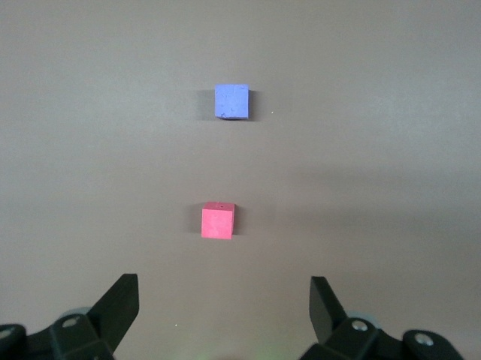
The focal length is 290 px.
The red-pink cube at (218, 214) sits 572 mm from the camera.
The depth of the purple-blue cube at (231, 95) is 536 mm.
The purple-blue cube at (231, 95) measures 61 mm across.
